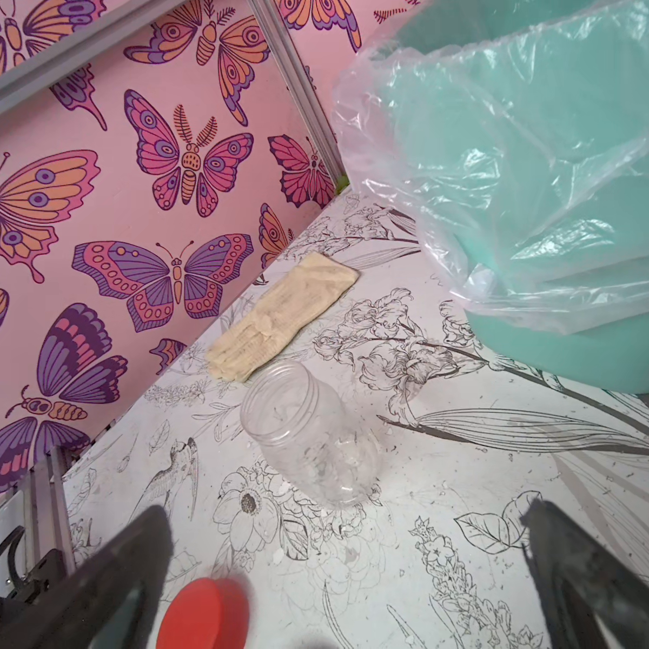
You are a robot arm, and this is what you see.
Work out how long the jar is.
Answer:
141 millimetres
